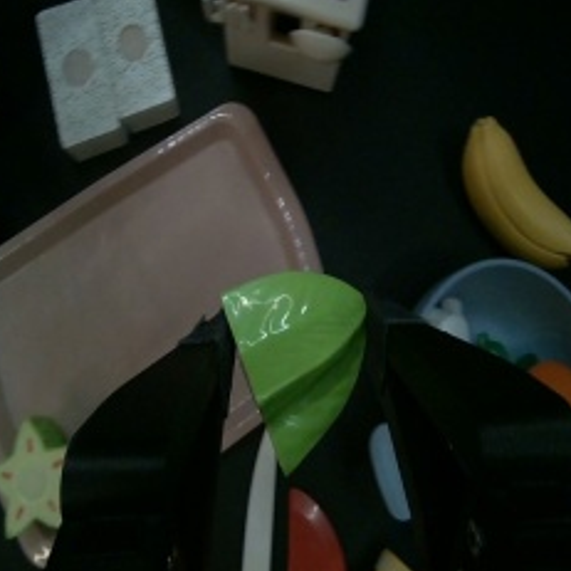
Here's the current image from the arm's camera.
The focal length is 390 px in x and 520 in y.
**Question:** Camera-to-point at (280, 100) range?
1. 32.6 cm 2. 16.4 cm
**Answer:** 1

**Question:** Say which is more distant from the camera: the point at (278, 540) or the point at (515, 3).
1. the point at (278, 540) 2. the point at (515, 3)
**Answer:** 2

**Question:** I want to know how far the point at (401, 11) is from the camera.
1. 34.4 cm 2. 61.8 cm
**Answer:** 1

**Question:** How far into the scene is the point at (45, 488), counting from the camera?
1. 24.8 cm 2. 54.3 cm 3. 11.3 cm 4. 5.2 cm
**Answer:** 1

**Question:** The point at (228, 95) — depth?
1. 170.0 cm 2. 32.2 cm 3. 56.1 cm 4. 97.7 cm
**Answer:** 2

